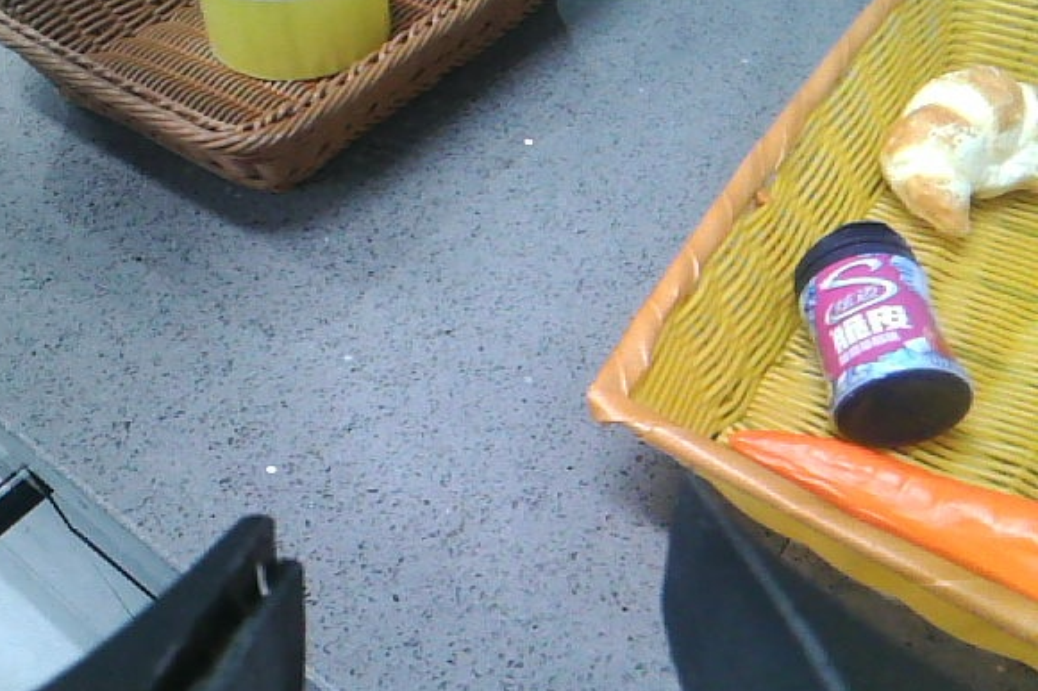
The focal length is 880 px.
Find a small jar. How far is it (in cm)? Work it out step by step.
Location: (901, 391)
Edges: (830, 233), (918, 440)
Size in pixels = √((918 − 830)² + (440 − 233)²) = 225 px
Actual size ≈ 8.7 cm
Distance from the camera = focal length × actual size / size in pixels = 880 × 8.7 / 225 = 34.0 cm
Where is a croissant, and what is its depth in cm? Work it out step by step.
Location: (960, 145)
Edges: (928, 82), (998, 194)
Size in pixels = √((998 − 928)² + (194 − 82)²) = 132 px
Actual size ≈ 6.2 cm
Distance from the camera = focal length × actual size / size in pixels = 880 × 6.2 / 132 = 41.3 cm
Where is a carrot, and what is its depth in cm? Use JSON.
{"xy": [985, 529], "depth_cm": 28.5}
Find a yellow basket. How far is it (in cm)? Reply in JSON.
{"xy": [713, 359], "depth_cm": 33.9}
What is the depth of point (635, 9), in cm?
58.6
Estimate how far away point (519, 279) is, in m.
0.422
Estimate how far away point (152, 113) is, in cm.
40.8
